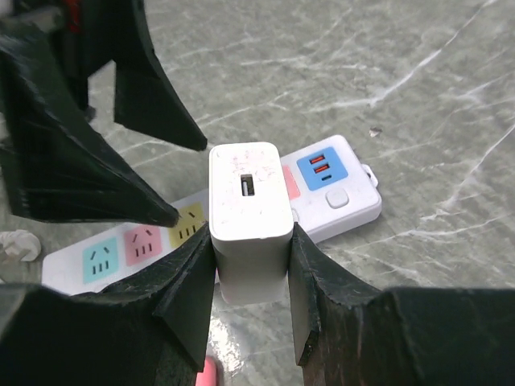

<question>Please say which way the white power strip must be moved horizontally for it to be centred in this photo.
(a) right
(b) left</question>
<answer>b</answer>
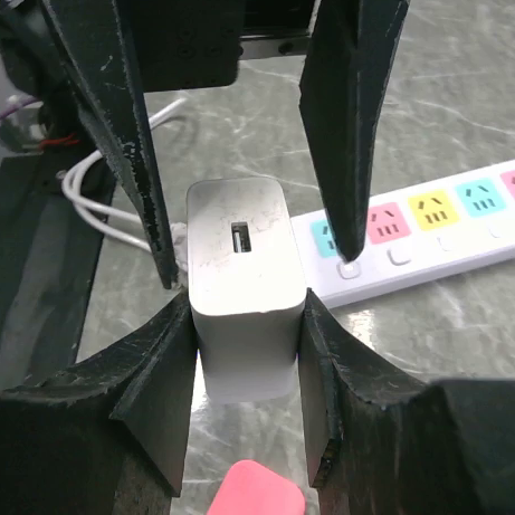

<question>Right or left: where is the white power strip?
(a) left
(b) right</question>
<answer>b</answer>
